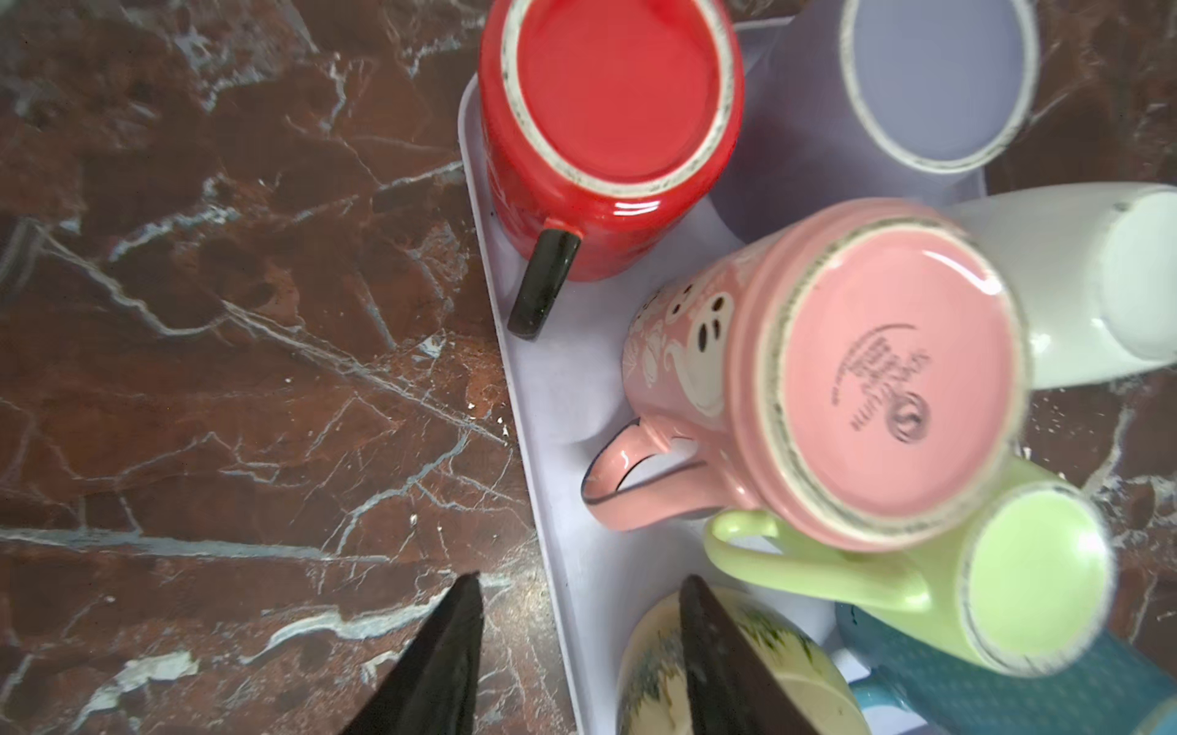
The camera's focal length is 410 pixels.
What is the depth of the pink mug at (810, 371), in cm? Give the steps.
Actual size ≈ 7.4 cm
Edge pixels: (797, 527), (825, 209)
Size in pixels = √((825 - 797)² + (527 - 209)²) = 319 px
Depth = focal length · actual size / size in pixels = 410 · 7.4 / 319 = 9.5 cm
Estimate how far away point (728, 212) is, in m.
0.210
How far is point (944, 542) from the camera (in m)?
0.128
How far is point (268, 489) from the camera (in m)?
0.192
